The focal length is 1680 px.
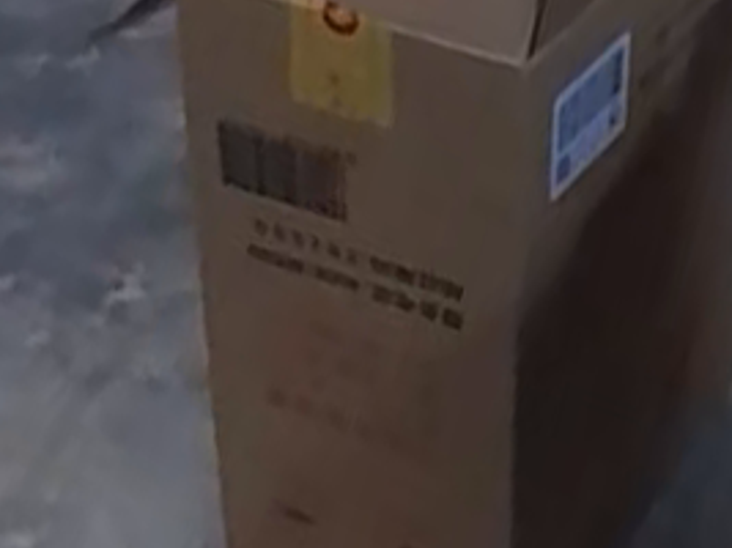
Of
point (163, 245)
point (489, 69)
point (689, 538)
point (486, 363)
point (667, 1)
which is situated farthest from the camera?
point (163, 245)

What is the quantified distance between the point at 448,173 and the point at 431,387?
6.73 inches

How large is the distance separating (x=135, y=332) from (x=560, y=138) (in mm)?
721

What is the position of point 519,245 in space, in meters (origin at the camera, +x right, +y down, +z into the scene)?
(0.097, -0.018, 1.054)

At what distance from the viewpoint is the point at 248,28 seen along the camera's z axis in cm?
106.3

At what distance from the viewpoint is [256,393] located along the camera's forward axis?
125.9 centimetres

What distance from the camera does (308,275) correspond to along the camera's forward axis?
1.15 m

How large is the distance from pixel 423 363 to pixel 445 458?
0.08m

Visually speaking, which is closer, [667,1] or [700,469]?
[667,1]

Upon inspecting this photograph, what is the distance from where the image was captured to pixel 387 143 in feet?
3.44

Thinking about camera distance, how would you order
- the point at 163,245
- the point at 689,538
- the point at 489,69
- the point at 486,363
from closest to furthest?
the point at 489,69
the point at 486,363
the point at 689,538
the point at 163,245

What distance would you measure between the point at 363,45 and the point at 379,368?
9.91 inches

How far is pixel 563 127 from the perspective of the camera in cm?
104.4

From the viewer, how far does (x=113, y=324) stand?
1.69m

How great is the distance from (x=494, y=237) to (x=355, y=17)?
0.547ft

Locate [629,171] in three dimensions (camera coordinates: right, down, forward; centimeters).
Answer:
(18.6, -7.2, 117.7)

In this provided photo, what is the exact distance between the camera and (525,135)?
39.75 inches

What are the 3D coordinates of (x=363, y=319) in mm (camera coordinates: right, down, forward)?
(-2, 30, 1144)

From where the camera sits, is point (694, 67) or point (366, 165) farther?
point (694, 67)

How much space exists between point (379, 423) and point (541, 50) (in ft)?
1.16

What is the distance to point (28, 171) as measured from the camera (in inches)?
75.67

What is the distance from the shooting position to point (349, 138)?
1061 mm

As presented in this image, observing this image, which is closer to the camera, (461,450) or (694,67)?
(461,450)
